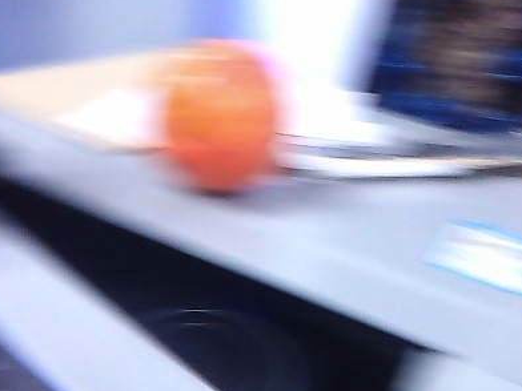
The orange has a width of 6 centimetres.
The estimated depth of the orange from the camera is 29 centimetres.
